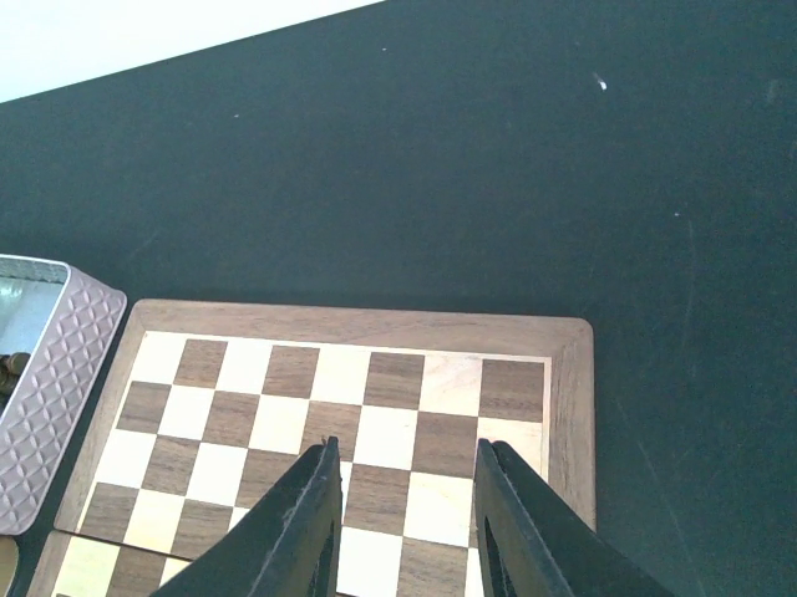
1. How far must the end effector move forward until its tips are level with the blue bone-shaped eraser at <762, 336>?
There isn't a blue bone-shaped eraser in this view.
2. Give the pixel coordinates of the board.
<372, 326>
